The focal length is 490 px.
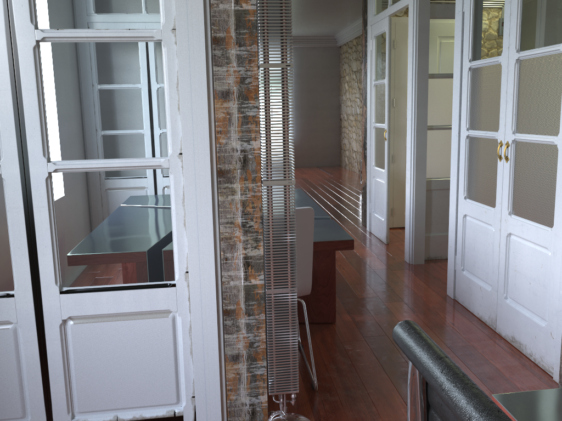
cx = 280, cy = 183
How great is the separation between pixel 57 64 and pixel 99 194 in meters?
0.45

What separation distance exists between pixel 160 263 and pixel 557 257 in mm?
1855

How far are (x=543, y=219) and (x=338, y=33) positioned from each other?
352 inches

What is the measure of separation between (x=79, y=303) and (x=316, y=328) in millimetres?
1660

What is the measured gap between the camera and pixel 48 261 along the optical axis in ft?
5.51

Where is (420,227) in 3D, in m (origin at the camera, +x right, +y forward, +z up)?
(1.19, 4.14, -0.38)

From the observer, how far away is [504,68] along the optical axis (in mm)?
2699

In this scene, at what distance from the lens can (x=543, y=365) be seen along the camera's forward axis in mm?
2470

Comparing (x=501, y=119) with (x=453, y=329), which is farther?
(x=453, y=329)

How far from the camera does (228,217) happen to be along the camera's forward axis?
5.62 feet

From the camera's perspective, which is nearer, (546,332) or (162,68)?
(162,68)

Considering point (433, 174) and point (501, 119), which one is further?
point (433, 174)

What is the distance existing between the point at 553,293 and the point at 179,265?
1821 millimetres

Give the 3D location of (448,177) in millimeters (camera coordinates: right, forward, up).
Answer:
(1459, 4228, 53)

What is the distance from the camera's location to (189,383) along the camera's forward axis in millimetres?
1806

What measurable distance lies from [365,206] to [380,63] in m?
1.61

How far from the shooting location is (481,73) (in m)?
2.97

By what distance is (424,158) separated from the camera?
406 centimetres

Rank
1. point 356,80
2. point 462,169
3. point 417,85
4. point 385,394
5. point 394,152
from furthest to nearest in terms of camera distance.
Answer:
1. point 356,80
2. point 394,152
3. point 417,85
4. point 462,169
5. point 385,394

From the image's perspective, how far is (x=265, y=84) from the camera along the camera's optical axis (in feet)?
5.38

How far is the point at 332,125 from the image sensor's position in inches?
454

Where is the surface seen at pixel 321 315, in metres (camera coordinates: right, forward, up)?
(0.26, 3.06, -0.83)

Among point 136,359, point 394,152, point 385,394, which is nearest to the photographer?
point 136,359
